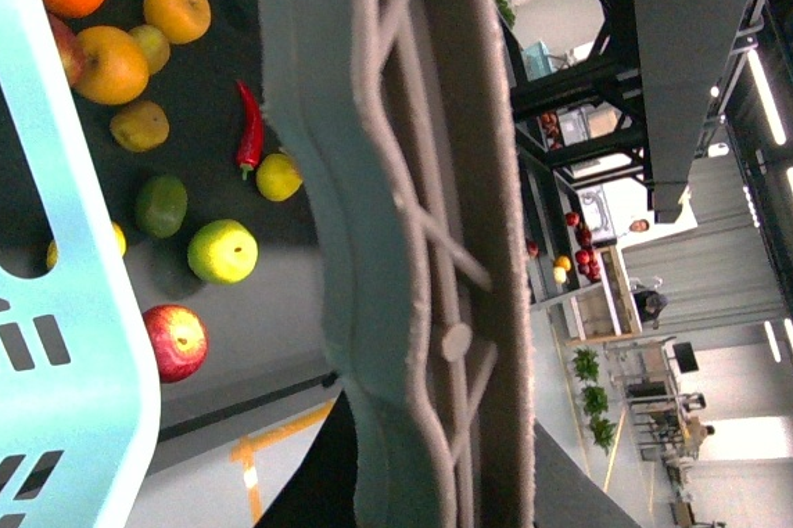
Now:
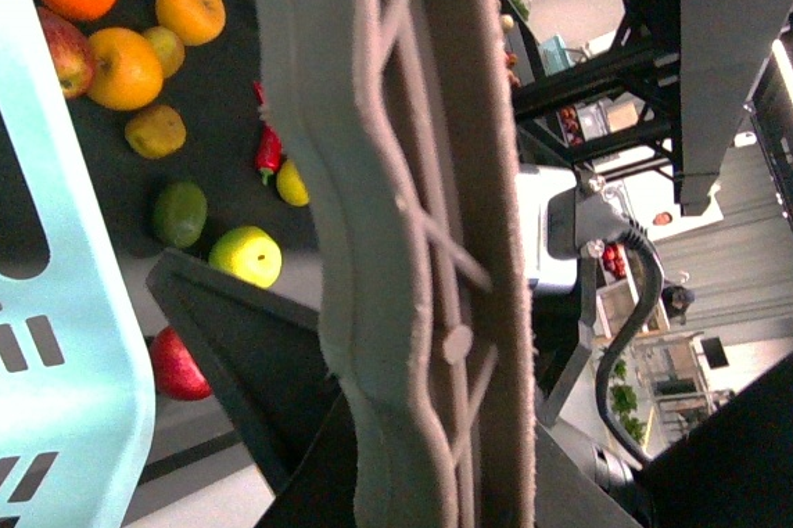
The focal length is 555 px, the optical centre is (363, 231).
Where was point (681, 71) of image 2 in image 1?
[643, 85]
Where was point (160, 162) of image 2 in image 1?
[143, 156]
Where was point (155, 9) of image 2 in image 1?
[143, 7]
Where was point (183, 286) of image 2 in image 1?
moved
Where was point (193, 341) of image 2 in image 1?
moved
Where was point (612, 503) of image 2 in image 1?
on the gripper
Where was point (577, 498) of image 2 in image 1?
on the gripper
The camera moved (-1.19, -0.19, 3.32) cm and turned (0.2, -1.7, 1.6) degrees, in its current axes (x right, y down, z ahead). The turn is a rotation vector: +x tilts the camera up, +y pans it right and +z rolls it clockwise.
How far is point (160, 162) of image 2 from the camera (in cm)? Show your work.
Match in image 1: (143, 156)
Lens distortion: small
Corrected for the turn = (143, 156) rotated by (-0.2, 1.7, -1.6) degrees = (160, 165)
Shift in y = 165 - 162 = 3 px, too small to triangulate
Depth by eye: about 61.8 cm
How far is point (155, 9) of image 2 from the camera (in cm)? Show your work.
Match in image 1: (143, 7)
Lens distortion: small
Corrected for the turn = (143, 7) rotated by (-0.2, 1.7, -1.6) degrees = (156, 18)
Shift in y = 18 - 9 = 9 px, too small to triangulate
Depth by eye: about 66.0 cm
